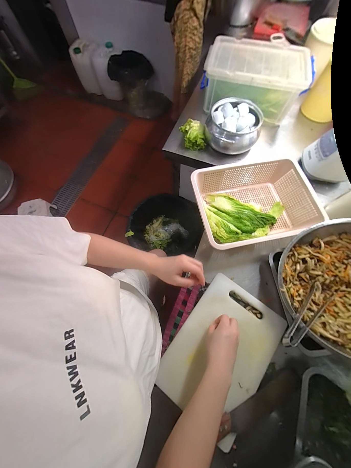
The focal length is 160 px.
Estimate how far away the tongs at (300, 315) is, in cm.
37.0
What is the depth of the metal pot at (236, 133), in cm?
62.4
